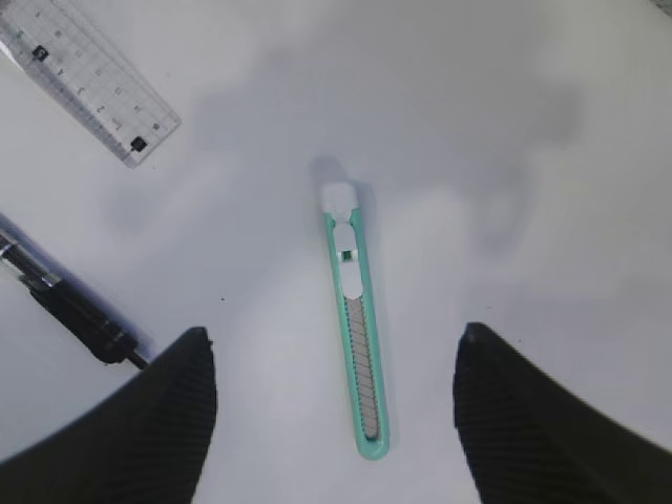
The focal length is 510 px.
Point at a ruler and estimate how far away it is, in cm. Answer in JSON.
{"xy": [49, 39], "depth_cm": 21.1}
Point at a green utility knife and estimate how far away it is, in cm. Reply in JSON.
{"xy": [339, 202], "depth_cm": 21.4}
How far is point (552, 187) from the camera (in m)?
0.228
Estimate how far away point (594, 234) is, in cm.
23.1
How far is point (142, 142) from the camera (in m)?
0.219
